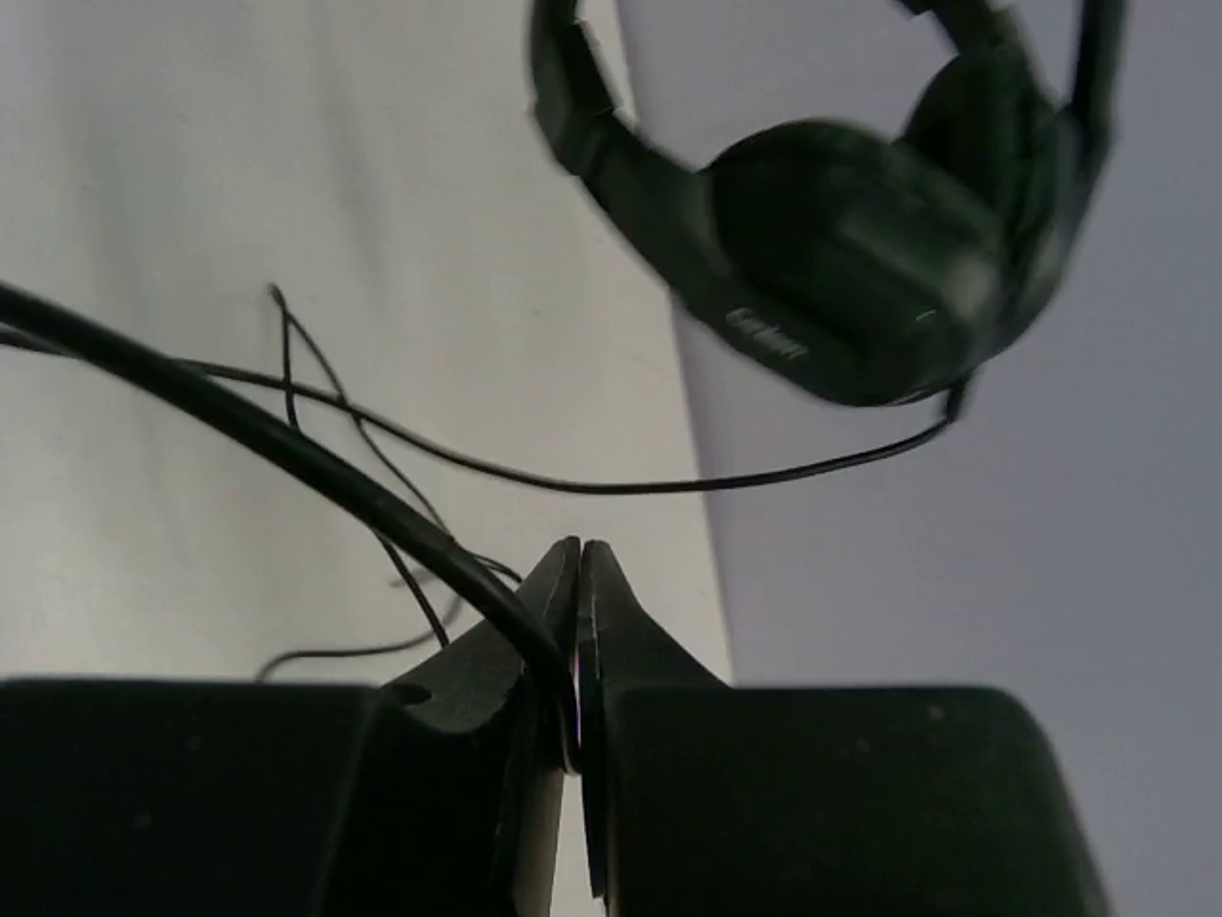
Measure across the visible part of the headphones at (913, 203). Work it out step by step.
Physical size ≈ 13.9 cm
Endpoints: (596, 203), (1087, 203)
Apparent size = 1087 - 596 = 491 px
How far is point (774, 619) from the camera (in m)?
0.69
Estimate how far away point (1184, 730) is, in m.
0.50
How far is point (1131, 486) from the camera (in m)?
0.49
